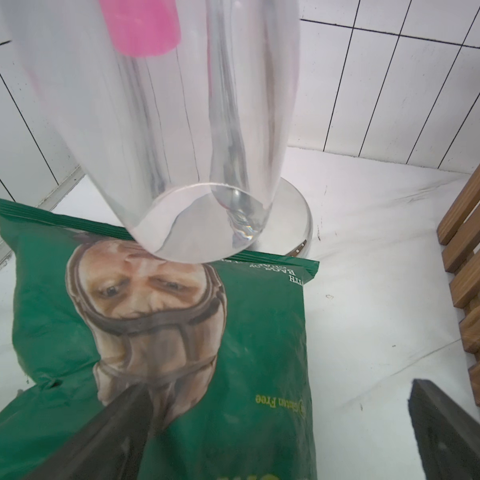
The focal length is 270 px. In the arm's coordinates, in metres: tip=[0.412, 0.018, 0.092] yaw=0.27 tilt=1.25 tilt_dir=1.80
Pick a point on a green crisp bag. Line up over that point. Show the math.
Green crisp bag: at (211, 351)
Where the gripper would land: (252, 443)
Gap right in the image ≈ -0.024 m
Gap up in the image ≈ 0.024 m
Image right, in the arm's axes = (cos(yaw), sin(yaw)) = (cos(0.27), sin(0.27)) = (0.964, 0.267)
Image up, in the arm's axes = (-sin(yaw), cos(yaw)) = (-0.267, 0.964)
Move = gap right * image right + gap up * image up = -0.024 * (0.964, 0.267) + 0.024 * (-0.267, 0.964) = (-0.030, 0.017) m
Target = tip + move = (0.412, 0.018) + (-0.030, 0.017) = (0.382, 0.035) m
Length of the move = sqrt((-0.030)^2 + 0.017^2) = 0.034 m
Lined up already (within 0.02 m)? 0.034 >= 0.02, so no
